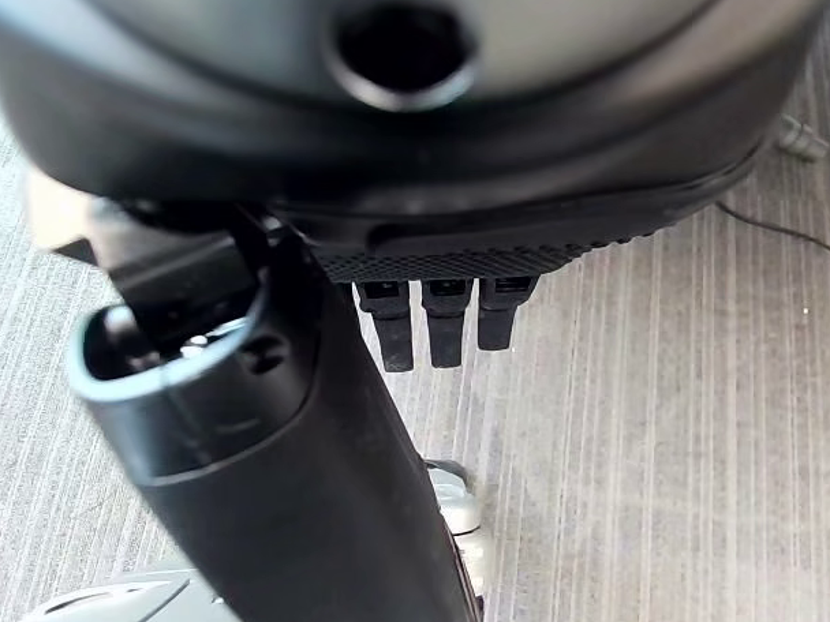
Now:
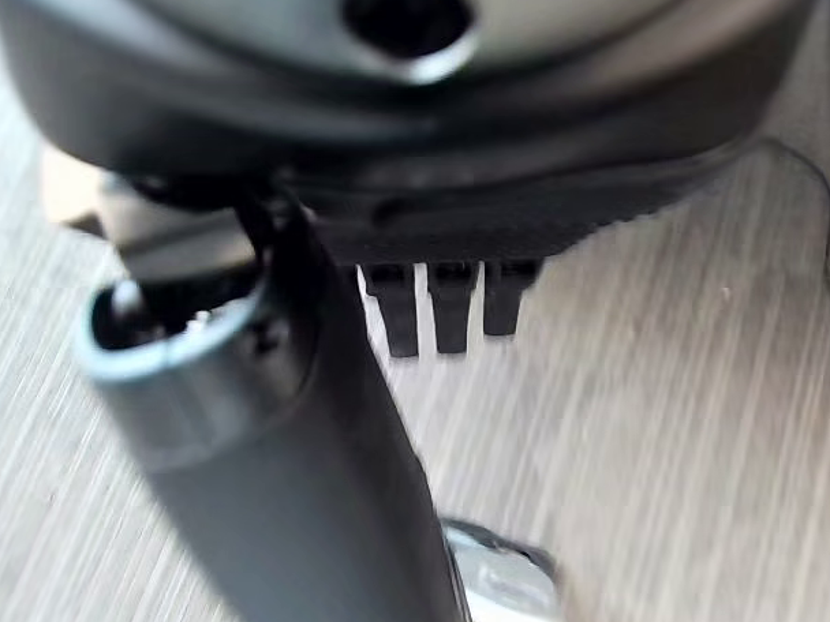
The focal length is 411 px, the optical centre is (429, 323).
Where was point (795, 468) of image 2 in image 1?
[723, 348]
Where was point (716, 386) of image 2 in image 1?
[636, 288]
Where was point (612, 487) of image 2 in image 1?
[557, 397]
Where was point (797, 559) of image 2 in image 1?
[743, 431]
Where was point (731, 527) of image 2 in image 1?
[673, 412]
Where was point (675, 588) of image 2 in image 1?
[631, 479]
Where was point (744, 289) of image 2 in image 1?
hidden
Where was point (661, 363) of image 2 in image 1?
[583, 277]
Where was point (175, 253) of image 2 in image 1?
moved
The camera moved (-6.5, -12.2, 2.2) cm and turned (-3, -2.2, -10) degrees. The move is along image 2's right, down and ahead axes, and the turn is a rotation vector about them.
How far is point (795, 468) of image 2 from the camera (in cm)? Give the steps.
In image 1: (723, 348)
Lens distortion: small
Corrected for the turn = (723, 348) rotated by (3, 2.2, 10) degrees = (739, 380)
Disparity in y = 380 - 468 = -88 px
Pixels from centre = 380 - 323 = 57 px
Depth = (focal length × move down - pixels from centre × move ahead) / disparity = (411 × (-12.2) - 57 × 2.2) / (-88) = (-5014.2 - 125.4) / (-88) = -5139.6 / (-88) = 58.4 cm
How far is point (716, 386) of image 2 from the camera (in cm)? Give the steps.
In image 1: (636, 288)
Lens distortion: small
Corrected for the turn = (636, 288) rotated by (3, 2.2, 10) degrees = (662, 304)
Disparity in y = 304 - 386 = -82 px
Pixels from centre = 304 - 323 = -19 px
Depth = (focal length × move down - pixels from centre × move ahead) / disparity = (411 × (-12.2) - (-19) × 2.2) / (-82) = (-5014.2 - (-41.8)) / (-82) = -4972.4 / (-82) = 60.6 cm
